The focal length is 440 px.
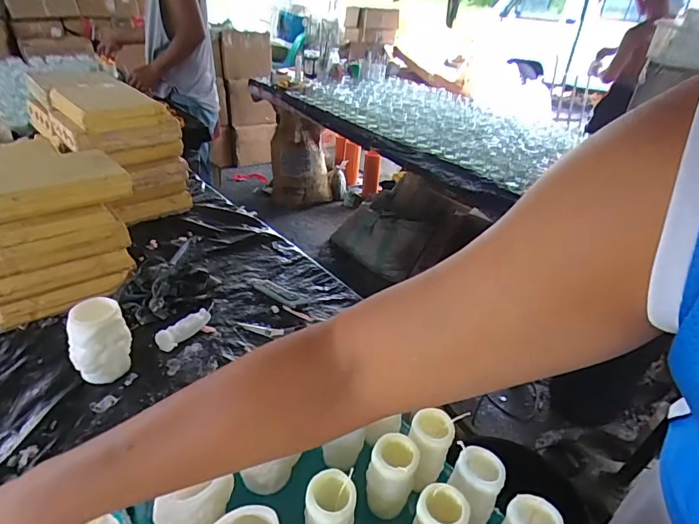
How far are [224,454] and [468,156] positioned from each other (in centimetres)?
166.8

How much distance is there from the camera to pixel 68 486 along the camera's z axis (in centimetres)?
29.7

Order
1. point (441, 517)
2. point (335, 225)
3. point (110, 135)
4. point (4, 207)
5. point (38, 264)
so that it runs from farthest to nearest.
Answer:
point (335, 225) > point (110, 135) > point (38, 264) > point (4, 207) > point (441, 517)

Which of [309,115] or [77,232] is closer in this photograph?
[77,232]

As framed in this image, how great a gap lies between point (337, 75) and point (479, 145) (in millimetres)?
1160

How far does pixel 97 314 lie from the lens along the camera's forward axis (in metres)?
0.591

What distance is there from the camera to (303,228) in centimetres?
262.7

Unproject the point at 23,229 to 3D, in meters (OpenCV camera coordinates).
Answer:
(-0.464, -0.046, 0.626)

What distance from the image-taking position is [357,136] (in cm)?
192.8

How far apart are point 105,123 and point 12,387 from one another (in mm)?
479

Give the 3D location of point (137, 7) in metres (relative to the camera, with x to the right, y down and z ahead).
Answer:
(-1.152, -1.382, 2.382)

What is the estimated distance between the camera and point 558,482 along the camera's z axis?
4.144 ft

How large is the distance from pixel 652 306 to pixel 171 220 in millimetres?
986

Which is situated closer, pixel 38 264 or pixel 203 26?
pixel 38 264

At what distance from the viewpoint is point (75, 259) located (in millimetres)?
704

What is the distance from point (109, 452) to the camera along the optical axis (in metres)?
0.307

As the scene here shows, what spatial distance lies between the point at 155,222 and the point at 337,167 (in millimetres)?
1946

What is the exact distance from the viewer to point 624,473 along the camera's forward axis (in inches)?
49.53

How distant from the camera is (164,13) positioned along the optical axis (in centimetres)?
152.1

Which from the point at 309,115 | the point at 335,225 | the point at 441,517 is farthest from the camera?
the point at 335,225

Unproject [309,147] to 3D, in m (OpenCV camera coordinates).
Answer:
(-0.229, -0.652, 2.500)

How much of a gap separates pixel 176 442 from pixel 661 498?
558 millimetres

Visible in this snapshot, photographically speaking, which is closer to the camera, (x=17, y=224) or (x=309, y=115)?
(x=17, y=224)
